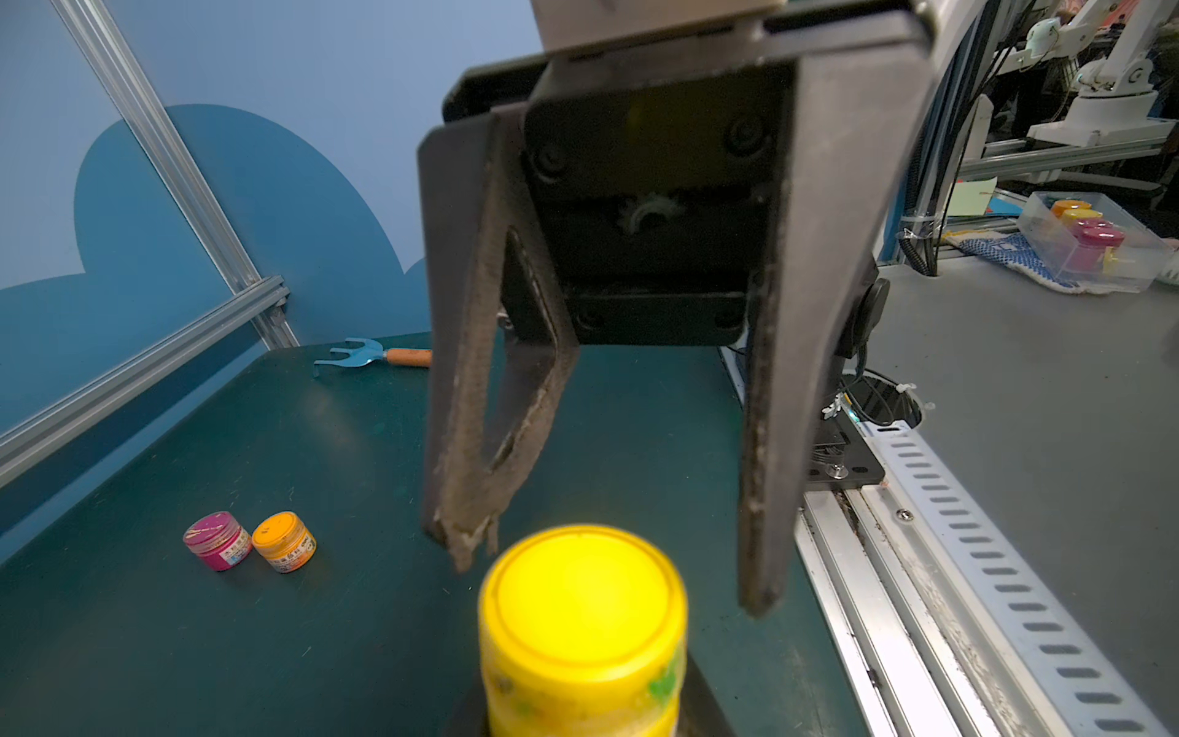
**I'm about to grab the pink paint jar at 215,538. How wide is it?**
About 4.3 centimetres.

**What's farther from the viewpoint: the metal rail at 190,344 or the lid at 276,533?**
The metal rail.

